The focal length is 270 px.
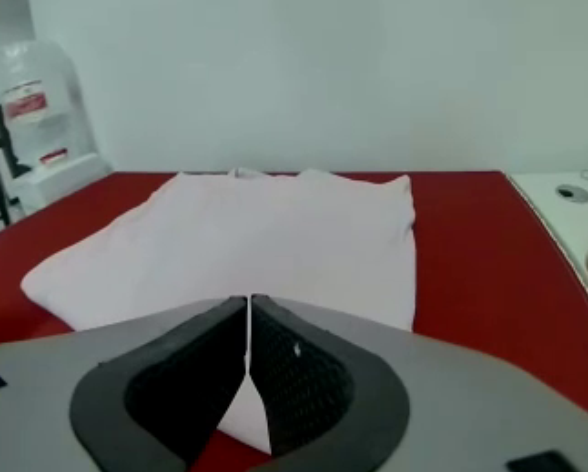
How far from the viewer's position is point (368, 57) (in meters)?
0.454

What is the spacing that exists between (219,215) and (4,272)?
0.461 metres

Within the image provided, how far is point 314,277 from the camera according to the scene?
327 mm

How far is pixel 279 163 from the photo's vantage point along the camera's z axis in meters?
0.646

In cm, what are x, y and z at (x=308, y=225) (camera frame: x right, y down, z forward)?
(2.2, -1.6, 41.9)

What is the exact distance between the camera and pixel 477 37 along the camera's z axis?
14.78 inches

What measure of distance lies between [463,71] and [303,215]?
39.8 centimetres

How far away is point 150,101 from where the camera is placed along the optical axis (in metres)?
0.663

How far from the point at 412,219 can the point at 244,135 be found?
0.435m

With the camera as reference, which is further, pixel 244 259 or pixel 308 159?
pixel 308 159

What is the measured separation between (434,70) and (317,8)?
25.6 centimetres

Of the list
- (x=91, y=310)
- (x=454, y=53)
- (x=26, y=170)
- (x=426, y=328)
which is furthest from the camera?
(x=26, y=170)

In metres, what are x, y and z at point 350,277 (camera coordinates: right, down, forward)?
(0.062, 0.047, 0.315)

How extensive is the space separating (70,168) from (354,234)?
3.096 ft

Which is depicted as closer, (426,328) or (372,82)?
(426,328)

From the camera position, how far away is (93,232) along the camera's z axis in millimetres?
499

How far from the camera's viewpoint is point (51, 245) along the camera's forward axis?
0.463 meters

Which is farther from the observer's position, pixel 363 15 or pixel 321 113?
pixel 321 113

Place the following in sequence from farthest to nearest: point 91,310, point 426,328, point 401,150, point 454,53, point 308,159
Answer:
point 308,159 → point 401,150 → point 454,53 → point 91,310 → point 426,328

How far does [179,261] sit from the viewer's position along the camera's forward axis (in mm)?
371

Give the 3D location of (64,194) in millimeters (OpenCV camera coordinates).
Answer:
(-773, -103, 737)

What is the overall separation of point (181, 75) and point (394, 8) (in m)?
0.532

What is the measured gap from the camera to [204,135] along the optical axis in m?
0.670
